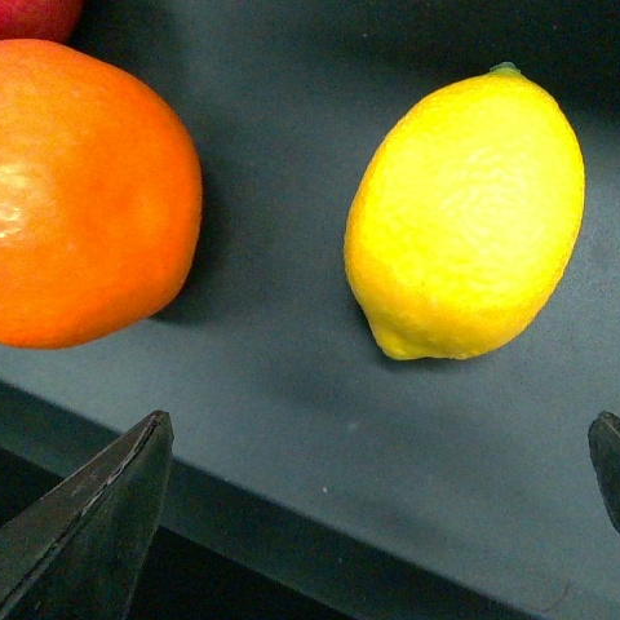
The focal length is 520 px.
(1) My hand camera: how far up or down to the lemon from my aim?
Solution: Up by 1.0 inches.
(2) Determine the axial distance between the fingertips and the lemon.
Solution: Around 1.8 inches.
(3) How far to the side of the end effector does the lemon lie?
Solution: Right by 1.0 inches.
